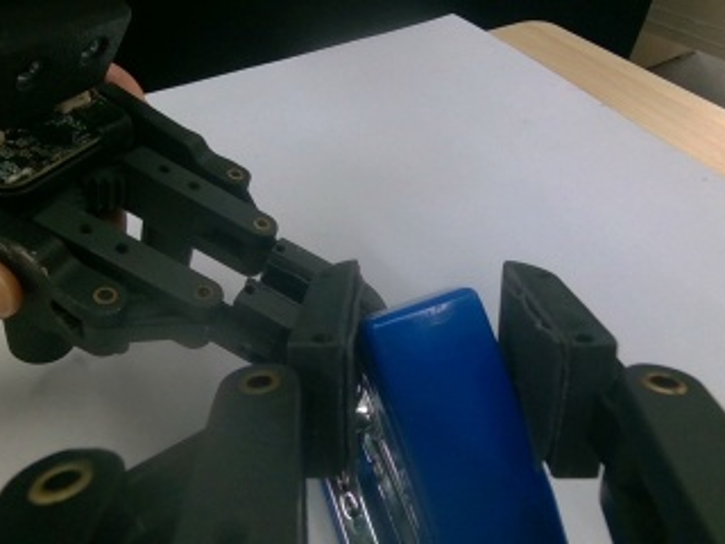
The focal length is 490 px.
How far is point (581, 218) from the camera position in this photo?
252mm

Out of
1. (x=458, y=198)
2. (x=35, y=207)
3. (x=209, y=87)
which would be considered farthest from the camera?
(x=209, y=87)

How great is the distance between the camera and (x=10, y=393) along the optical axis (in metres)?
0.213

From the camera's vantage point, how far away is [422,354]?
78 millimetres

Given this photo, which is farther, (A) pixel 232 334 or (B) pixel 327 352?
(A) pixel 232 334

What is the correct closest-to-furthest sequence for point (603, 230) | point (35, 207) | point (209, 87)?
point (35, 207), point (603, 230), point (209, 87)

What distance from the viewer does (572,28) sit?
96.1 cm

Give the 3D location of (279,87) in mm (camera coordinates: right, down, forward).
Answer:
(-63, -142, 381)

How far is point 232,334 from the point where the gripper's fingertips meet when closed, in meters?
0.058

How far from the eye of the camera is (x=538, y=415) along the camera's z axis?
0.254ft

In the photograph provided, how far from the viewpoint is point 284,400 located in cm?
6.3

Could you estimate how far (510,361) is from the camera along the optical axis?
0.286ft

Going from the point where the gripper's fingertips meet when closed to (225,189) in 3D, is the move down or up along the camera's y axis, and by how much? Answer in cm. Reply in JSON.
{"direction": "up", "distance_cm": 3.3}

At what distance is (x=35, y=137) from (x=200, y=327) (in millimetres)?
69

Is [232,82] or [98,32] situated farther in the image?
[232,82]

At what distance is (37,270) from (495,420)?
0.106m

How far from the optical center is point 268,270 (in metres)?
0.157

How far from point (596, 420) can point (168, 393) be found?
17.8cm

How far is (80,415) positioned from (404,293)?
143mm

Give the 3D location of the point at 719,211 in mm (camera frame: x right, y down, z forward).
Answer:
(185, -31, 245)

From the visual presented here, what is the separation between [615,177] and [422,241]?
0.394 ft

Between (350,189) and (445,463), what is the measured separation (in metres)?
0.223

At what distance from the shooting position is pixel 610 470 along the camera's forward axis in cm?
6.7

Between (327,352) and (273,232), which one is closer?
(327,352)

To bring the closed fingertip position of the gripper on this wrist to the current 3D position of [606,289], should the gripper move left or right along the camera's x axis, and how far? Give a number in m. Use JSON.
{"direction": "right", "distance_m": 0.097}

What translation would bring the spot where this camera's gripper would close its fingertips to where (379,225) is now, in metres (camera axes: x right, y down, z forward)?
(-0.005, -0.031, 0.151)

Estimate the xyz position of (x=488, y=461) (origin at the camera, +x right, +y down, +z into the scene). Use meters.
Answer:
(0.021, 0.031, 0.079)
